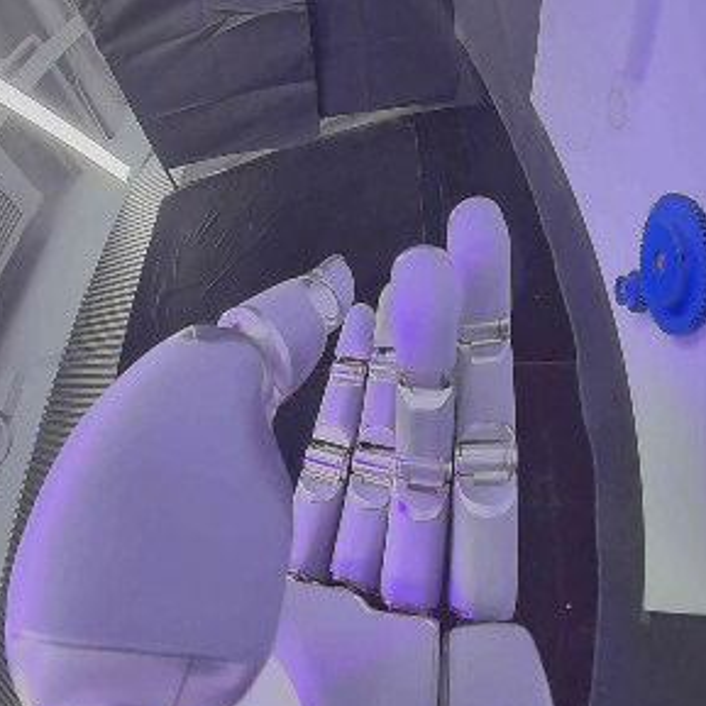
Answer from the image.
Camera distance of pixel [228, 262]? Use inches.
39.9 inches.
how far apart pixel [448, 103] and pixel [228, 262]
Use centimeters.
92.7 centimeters
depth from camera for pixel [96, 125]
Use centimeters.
Depth: 181.6 centimeters.
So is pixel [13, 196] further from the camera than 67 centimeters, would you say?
yes
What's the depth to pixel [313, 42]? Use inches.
About 37.0 inches.
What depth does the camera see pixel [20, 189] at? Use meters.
About 1.178 meters from the camera.
